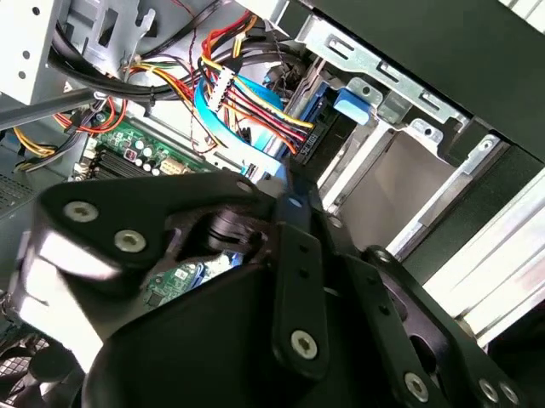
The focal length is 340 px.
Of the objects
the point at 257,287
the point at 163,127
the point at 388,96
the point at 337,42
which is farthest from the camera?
the point at 163,127

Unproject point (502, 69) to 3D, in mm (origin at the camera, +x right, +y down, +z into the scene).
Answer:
(92, -53, 133)

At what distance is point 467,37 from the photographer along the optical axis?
129 mm

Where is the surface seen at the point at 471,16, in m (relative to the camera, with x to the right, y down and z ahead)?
(0.076, -0.070, 0.126)

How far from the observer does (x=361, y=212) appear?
0.29 m

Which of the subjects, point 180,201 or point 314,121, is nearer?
point 180,201

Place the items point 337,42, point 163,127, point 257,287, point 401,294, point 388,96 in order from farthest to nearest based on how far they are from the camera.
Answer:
point 163,127 → point 388,96 → point 337,42 → point 401,294 → point 257,287

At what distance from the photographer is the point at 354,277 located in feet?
0.30

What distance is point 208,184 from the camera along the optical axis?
4.09 inches

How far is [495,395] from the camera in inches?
3.05

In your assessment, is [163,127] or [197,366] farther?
[163,127]

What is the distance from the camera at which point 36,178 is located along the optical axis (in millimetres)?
331

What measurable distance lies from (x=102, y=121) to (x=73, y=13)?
0.298 feet

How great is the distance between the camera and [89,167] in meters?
0.32

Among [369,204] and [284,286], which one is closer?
[284,286]

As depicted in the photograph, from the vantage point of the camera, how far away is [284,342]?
64mm

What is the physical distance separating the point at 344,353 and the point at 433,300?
4.7 cm

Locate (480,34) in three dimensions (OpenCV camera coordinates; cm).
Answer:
(8.1, -6.5, 12.8)

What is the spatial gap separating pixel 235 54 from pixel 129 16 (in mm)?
84

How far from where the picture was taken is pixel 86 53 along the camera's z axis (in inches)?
9.87

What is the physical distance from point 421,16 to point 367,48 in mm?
22

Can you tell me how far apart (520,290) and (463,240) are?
29.8 cm

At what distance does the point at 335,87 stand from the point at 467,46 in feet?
0.18
